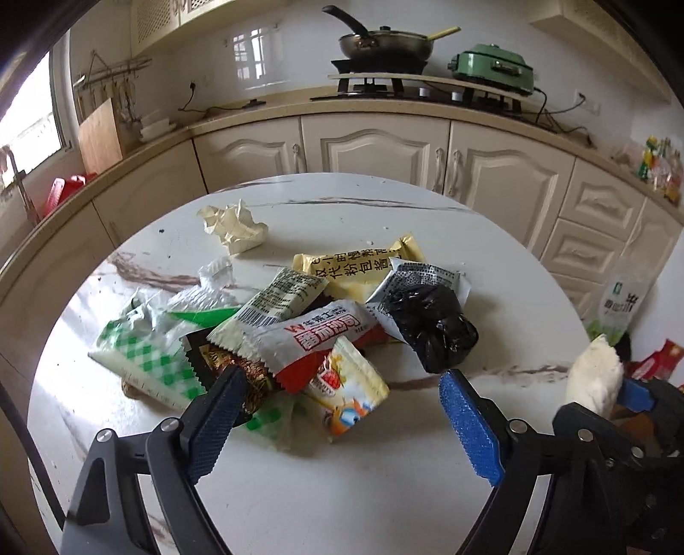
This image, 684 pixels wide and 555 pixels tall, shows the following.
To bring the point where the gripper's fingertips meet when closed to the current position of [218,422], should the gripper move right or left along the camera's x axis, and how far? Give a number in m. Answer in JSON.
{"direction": "left", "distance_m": 0.042}

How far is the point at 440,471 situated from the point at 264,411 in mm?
91

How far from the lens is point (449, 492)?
0.09m

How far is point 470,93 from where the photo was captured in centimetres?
57.0

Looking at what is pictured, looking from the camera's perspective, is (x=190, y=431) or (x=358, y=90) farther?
(x=358, y=90)

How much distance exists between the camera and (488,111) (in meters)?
0.54

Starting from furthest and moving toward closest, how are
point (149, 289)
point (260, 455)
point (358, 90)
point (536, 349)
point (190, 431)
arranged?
point (358, 90), point (149, 289), point (536, 349), point (260, 455), point (190, 431)

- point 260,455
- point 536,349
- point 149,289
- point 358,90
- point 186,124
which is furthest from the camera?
point 186,124

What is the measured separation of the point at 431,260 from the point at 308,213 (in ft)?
0.47

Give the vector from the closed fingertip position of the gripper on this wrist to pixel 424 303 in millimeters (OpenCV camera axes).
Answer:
(47, -32, 14)

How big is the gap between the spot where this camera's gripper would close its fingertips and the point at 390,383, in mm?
31

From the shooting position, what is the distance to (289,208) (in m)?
0.29

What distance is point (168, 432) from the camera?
60 mm

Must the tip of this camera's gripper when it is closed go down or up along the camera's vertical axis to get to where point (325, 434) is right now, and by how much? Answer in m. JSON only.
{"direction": "down", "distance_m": 0.033}

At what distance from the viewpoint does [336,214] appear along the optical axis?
0.888 ft

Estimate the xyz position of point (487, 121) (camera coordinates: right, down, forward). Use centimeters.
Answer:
(39.9, -48.4, 52.3)

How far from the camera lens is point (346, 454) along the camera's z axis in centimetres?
11.3

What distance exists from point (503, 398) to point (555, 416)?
3.9 centimetres

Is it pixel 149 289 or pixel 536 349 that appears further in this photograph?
pixel 149 289

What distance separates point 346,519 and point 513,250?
0.25 metres

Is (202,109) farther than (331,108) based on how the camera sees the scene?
Yes

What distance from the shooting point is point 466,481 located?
0.310ft

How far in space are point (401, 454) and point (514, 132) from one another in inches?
32.02

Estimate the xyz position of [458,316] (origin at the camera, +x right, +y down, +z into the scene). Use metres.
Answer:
(0.064, 0.010, 0.136)

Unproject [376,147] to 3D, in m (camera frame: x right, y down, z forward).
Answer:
(0.100, -0.442, 0.679)

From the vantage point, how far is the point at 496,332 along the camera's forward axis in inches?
6.00

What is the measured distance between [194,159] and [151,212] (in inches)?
10.59
